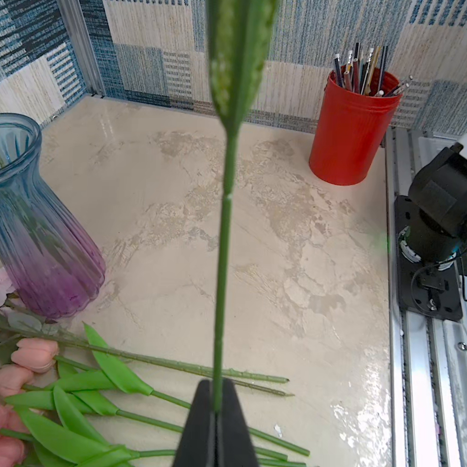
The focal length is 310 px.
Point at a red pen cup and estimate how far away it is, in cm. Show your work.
Pixel: (355, 116)
Endpoints: (331, 183), (362, 95)
Span in pixels = √((362 - 331)² + (183 - 95)²) = 93 px
Real span ≈ 14.8 cm
Distance from the camera = focal length × real span / span in pixels = 310 × 14.8 / 93 = 49.3 cm
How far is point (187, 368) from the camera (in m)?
0.354
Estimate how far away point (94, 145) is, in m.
0.657
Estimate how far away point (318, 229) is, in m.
0.490
